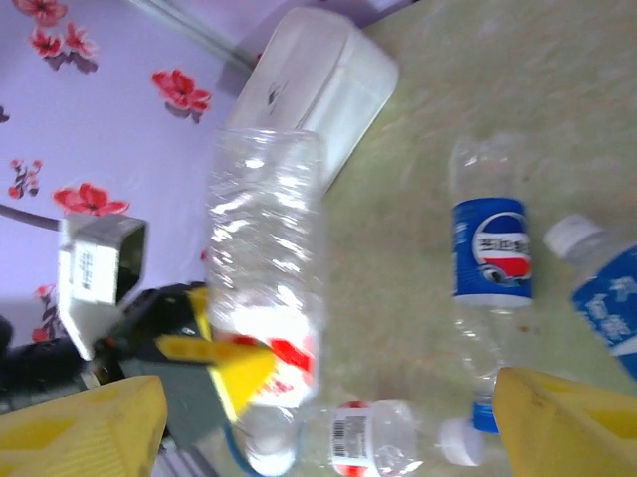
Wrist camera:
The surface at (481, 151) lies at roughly 380 millimetres from the camera.
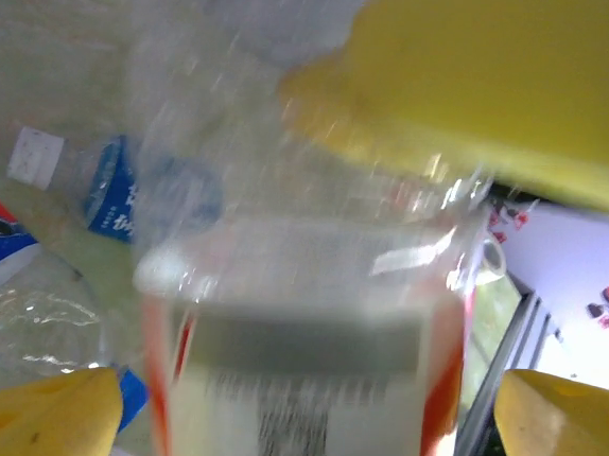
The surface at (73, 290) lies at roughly 233 millimetres from the camera.
